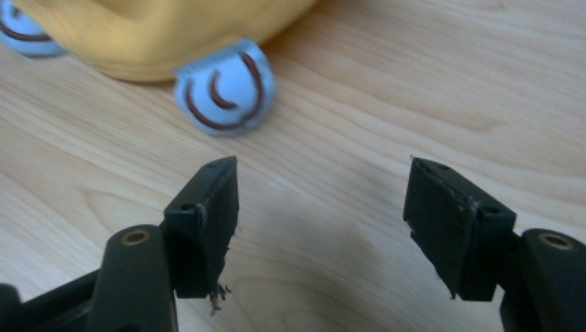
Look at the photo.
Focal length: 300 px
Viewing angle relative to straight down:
27 deg
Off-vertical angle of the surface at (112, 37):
30 deg
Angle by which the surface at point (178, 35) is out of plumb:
10 deg
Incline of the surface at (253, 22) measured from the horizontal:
75 deg
